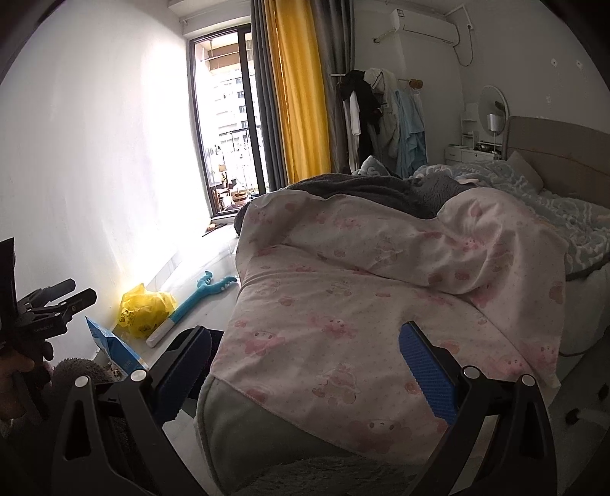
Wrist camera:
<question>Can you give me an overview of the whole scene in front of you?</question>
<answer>I'm in a bedroom with white walls, where a bed with a padded headboard is covered by pink, dark grey and patterned grey bedding. A tall window with yellow and grey curtains lets in bright light, and clothes hang on a rack beside it under a wall-mounted air conditioner. On the left, a yellow plastic bundle and a long blue object lie on the floor, and a hand holds a black device at the edge of the view.</answer>
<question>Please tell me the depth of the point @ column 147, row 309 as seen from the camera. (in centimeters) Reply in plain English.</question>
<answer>Depth: 94.5 centimetres.</answer>
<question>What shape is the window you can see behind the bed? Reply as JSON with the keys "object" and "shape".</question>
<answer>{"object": "window", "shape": "tall rectangle"}</answer>
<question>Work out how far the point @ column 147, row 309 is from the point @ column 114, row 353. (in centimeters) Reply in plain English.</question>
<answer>~40.8 centimetres</answer>
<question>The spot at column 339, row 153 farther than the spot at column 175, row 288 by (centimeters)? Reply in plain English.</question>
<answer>It's 56.6 centimetres deeper.</answer>
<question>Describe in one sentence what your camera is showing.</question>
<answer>A bedroom with a pink patterned cover draped over the end of a bed, seen between two dark gripper jaws with blue pads.</answer>
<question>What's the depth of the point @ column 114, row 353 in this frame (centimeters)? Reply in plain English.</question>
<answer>Roughly 56.1 centimetres.</answer>
